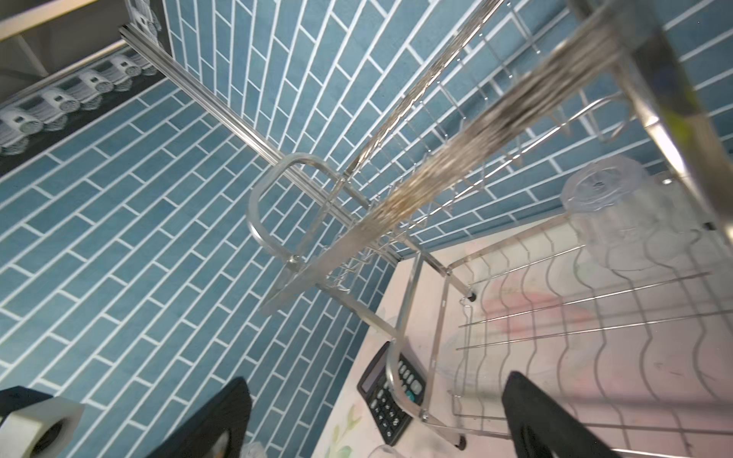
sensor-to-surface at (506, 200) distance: 21 inches.
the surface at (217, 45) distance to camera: 23 inches.
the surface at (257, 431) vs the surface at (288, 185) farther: The surface at (288, 185).
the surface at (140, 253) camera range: 23 inches.
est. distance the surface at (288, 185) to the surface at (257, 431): 24 inches.
